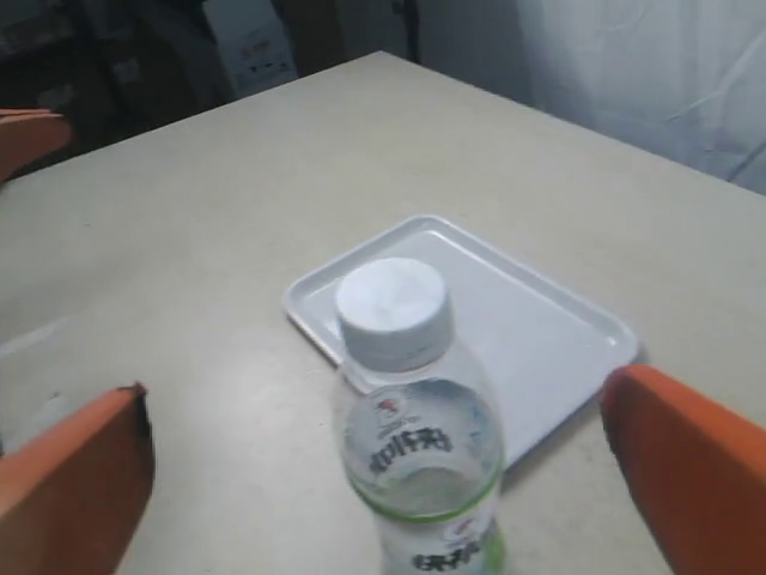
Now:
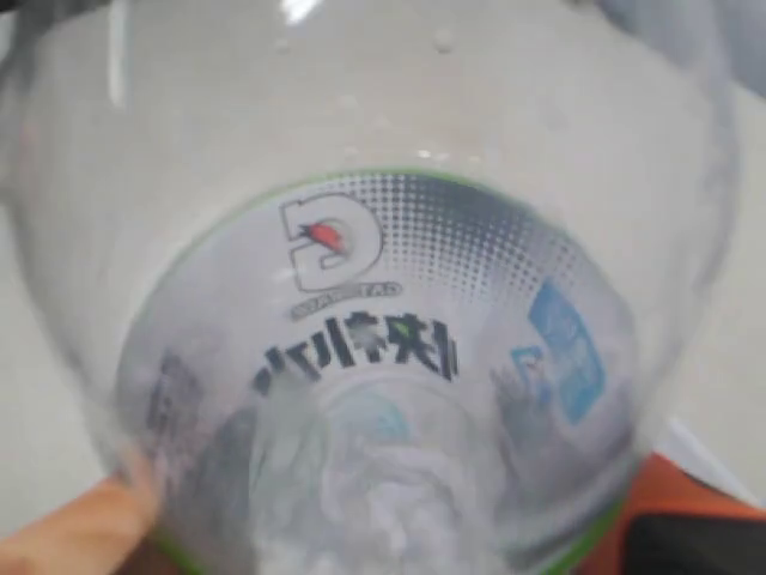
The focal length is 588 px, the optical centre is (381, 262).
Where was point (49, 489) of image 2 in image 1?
[181, 351]
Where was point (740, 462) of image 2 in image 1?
[582, 287]
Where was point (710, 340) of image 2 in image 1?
[566, 239]
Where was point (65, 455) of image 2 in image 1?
[187, 336]
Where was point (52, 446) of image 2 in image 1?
[178, 333]
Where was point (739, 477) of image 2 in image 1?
[581, 293]
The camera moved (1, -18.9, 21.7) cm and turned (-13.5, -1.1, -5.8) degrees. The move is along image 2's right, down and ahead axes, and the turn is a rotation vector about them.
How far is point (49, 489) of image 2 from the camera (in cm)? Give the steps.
In image 1: (181, 351)
Lens distortion: small
Corrected for the turn = (181, 351) rotated by (13.5, 1.1, 5.8) degrees = (193, 192)
Disparity in y = 192 - 489 = -297 px
Pixels from centre = 192 - 262 = -70 px
Depth = (focal length · move down - pixels from centre · move ahead) / disparity = (588 · (-18.9) - (-70) · 21.7) / (-297) = (-11113.2 - (-1519)) / (-297) = -9594.2 / (-297) = 32.3 cm
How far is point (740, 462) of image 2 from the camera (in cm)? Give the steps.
In image 1: (582, 287)
Lens distortion: small
Corrected for the turn = (582, 287) rotated by (13.5, 1.1, 5.8) degrees = (601, 168)
Disparity in y = 168 - 462 = -294 px
Pixels from centre = 168 - 262 = -94 px
Depth = (focal length · move down - pixels from centre · move ahead) / disparity = (588 · (-18.9) - (-94) · 21.7) / (-294) = (-11113.2 - (-2039.8)) / (-294) = -9073.4 / (-294) = 30.9 cm
